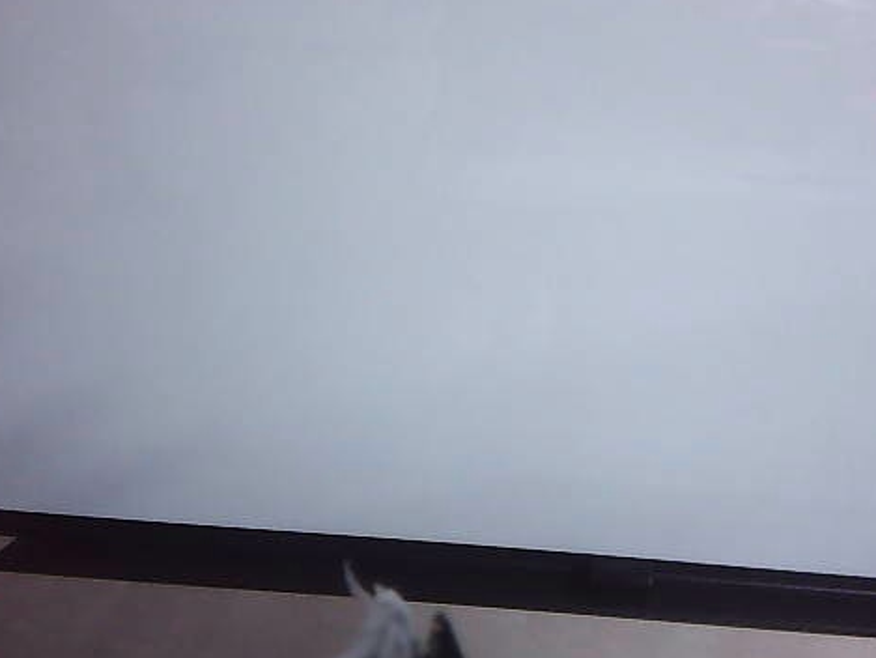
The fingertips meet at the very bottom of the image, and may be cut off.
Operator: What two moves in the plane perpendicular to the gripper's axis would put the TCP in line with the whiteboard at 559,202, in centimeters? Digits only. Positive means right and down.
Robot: (+3.3, +5.5)
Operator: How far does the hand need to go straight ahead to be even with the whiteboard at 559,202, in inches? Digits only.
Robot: 10.6
